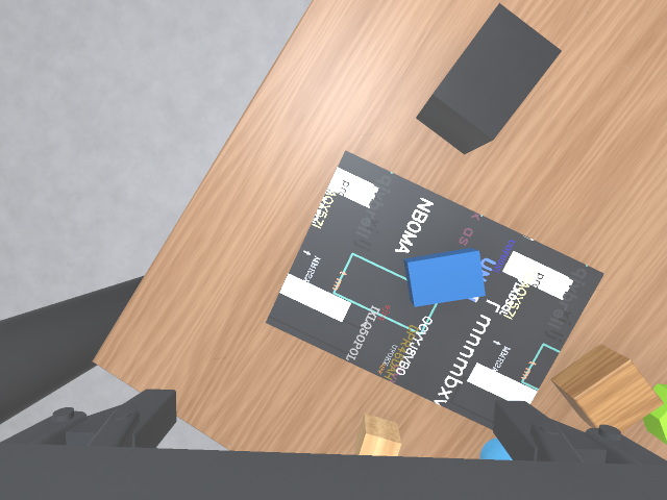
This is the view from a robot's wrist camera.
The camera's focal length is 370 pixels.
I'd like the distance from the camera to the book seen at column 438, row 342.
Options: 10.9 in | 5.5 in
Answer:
10.9 in
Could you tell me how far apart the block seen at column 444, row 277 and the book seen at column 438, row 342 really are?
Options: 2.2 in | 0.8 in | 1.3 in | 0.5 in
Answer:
2.2 in
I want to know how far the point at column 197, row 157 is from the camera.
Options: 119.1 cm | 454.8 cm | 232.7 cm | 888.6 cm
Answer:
119.1 cm
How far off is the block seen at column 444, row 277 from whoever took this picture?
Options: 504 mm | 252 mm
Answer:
252 mm
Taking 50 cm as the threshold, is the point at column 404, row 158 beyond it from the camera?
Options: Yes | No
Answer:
No
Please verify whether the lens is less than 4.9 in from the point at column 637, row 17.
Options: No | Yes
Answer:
No
